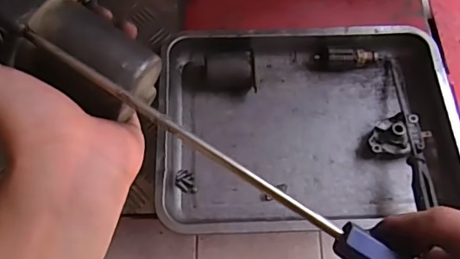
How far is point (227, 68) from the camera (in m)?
0.657
